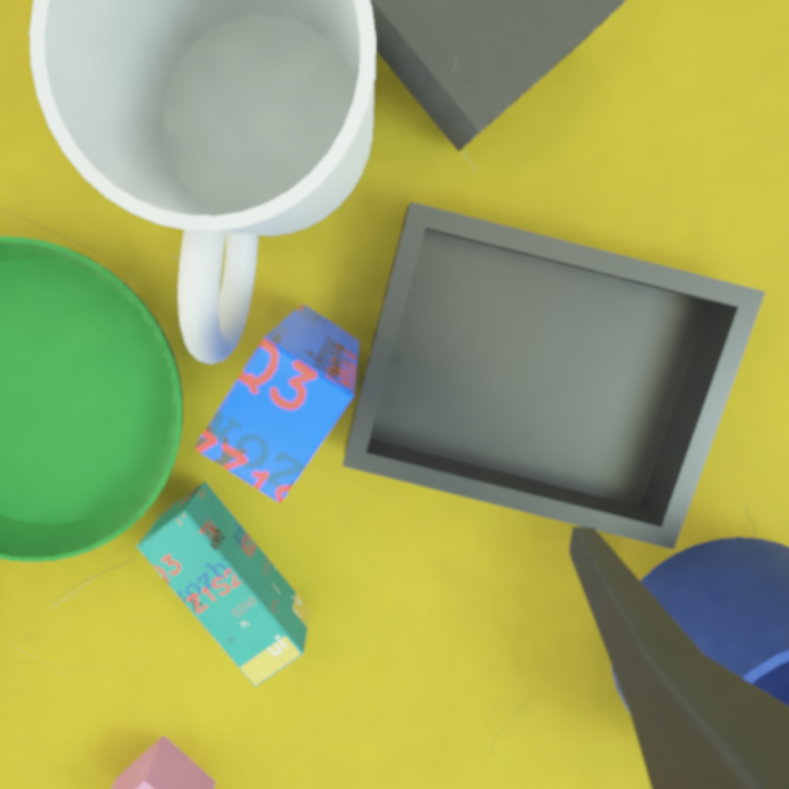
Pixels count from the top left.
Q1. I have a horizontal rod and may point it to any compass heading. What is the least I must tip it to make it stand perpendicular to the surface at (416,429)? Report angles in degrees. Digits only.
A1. 90

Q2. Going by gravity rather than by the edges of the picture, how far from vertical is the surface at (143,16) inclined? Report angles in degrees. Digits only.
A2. 0

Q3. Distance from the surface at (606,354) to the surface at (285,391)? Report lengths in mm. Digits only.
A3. 149

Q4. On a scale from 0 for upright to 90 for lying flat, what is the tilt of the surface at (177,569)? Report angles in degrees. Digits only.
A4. 90

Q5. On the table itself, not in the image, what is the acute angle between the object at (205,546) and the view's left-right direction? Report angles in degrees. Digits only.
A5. 53

